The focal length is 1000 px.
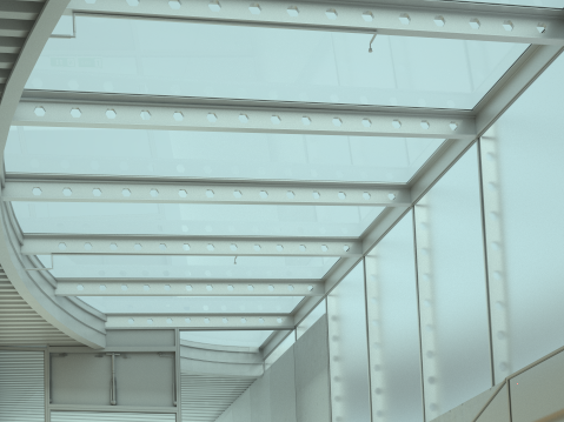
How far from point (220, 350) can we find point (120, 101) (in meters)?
7.18

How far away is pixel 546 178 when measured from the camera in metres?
8.97

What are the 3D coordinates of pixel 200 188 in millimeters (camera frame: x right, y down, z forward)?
(-874, -207, 11363)

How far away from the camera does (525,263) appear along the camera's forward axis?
9.13 meters

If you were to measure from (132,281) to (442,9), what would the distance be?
277 inches

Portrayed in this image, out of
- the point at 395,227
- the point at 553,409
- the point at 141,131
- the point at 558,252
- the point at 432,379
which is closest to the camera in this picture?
the point at 553,409

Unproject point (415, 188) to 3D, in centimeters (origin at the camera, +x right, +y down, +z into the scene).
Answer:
(151, -23, 1189)

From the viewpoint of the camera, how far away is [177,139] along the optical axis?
1041cm

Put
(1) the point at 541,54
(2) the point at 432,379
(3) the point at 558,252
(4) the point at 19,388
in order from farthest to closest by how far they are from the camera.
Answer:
(4) the point at 19,388 → (2) the point at 432,379 → (1) the point at 541,54 → (3) the point at 558,252

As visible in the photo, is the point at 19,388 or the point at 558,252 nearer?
the point at 558,252

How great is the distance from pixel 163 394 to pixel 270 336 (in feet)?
6.61

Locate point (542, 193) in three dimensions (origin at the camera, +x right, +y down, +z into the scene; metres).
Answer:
(2.24, -0.14, 9.01)

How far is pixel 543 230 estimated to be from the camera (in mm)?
8899

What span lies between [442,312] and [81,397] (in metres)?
6.74

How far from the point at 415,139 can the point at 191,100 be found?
98.3 inches

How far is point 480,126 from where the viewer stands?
34.0 feet

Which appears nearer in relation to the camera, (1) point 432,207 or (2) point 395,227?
(1) point 432,207

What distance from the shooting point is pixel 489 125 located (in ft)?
33.5

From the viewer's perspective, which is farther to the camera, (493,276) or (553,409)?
(493,276)

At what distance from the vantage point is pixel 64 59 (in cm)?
887

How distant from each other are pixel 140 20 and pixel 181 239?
189 inches

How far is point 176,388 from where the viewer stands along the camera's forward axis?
15626 mm

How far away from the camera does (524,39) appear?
8.81 metres
